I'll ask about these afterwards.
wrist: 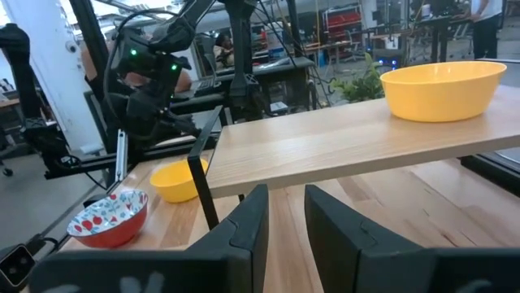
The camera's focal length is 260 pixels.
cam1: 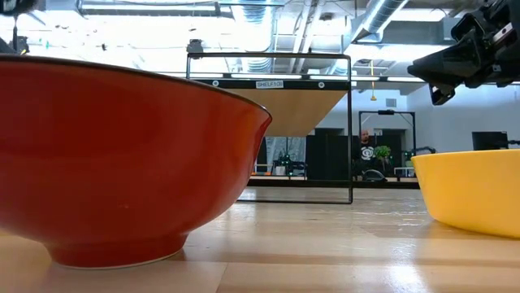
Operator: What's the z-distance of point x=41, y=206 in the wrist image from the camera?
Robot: 2387 mm
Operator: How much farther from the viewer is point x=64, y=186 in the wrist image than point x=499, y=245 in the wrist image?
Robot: 2444 mm
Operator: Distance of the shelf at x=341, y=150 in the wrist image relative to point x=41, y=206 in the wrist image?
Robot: 3029 mm
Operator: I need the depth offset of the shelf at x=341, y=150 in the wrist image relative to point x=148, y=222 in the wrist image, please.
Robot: -213 mm
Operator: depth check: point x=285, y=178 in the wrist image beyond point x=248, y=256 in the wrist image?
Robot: Yes
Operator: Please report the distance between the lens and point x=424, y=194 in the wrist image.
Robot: 408 mm
